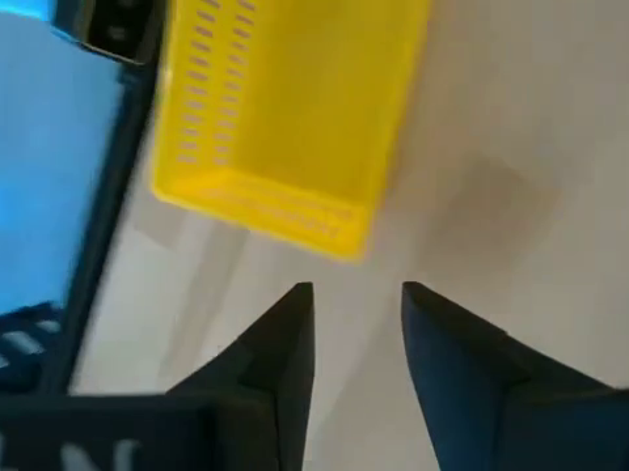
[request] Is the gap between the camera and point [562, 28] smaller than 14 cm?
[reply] Nope.
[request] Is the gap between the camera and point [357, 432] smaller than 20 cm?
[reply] Nope.
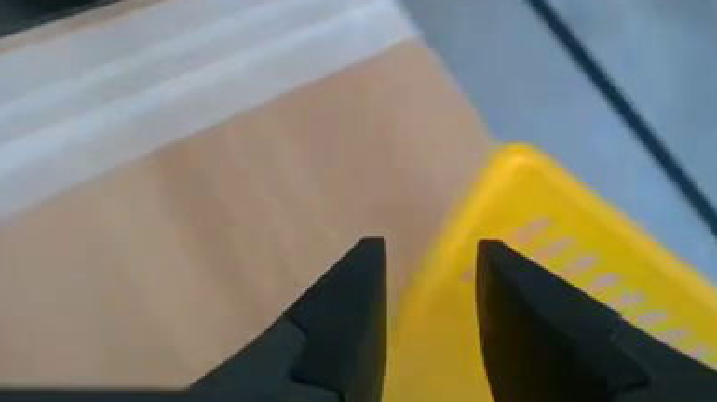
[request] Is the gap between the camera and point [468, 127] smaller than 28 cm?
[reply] Yep.
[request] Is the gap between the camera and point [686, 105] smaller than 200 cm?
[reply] Yep.
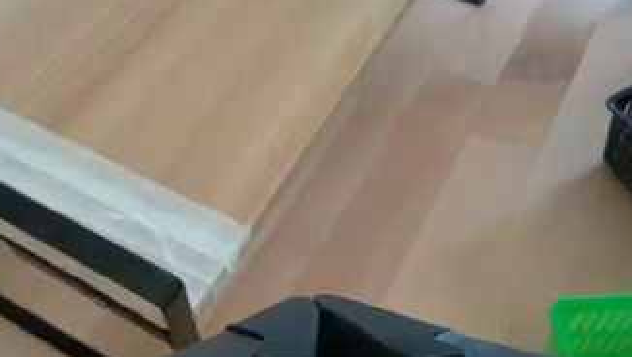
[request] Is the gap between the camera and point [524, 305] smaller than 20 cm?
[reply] Nope.
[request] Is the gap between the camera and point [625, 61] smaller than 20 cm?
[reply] Nope.
